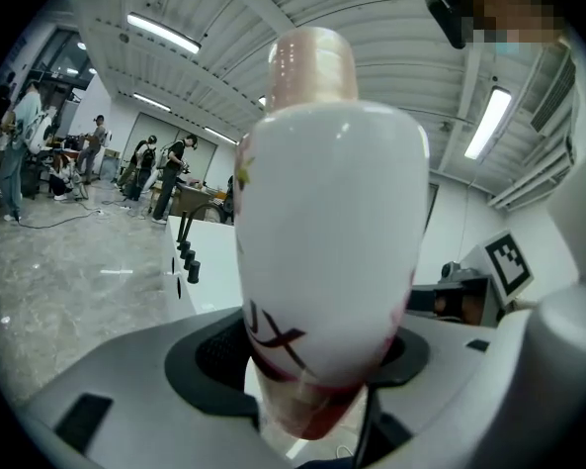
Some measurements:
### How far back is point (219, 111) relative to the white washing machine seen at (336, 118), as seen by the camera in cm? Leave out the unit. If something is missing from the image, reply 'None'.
None

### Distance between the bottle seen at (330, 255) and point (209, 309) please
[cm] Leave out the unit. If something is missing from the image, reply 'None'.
58.7

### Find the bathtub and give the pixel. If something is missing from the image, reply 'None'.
None

